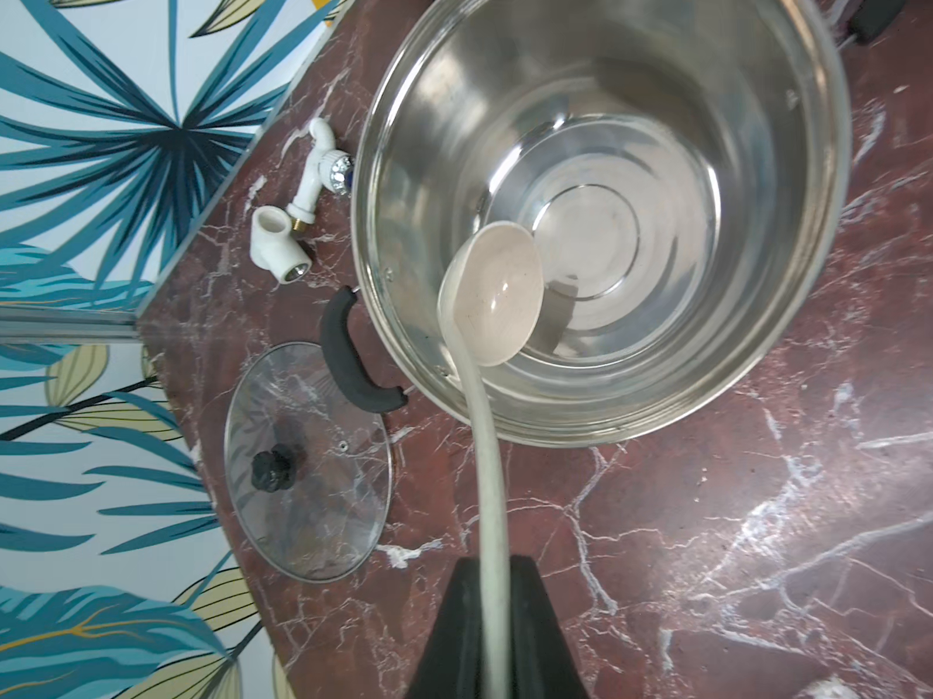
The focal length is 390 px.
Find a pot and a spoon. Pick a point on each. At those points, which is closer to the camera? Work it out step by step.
Pot: pixel (643, 127), depth ≈ 29.4 cm
Spoon: pixel (491, 293), depth ≈ 25.8 cm
Depths: 25.8 < 29.4
Closer: spoon
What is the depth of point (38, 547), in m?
0.408
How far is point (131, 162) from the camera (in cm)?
43.5
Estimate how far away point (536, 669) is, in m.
0.062
